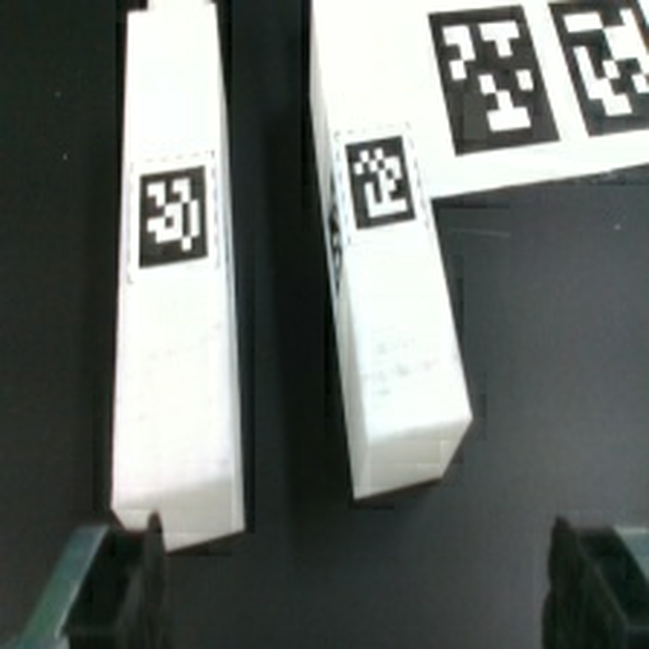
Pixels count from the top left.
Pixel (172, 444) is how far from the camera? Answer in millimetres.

Approximately 122 mm

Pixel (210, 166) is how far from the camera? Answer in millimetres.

Approximately 148 mm

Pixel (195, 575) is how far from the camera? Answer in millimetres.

Approximately 141 mm

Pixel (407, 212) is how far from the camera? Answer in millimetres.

Approximately 147 mm

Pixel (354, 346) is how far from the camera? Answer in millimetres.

Approximately 134 mm

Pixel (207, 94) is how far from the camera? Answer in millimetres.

Approximately 156 mm

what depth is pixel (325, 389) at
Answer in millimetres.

Approximately 161 mm

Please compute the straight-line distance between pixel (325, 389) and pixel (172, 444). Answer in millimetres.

Approximately 57 mm

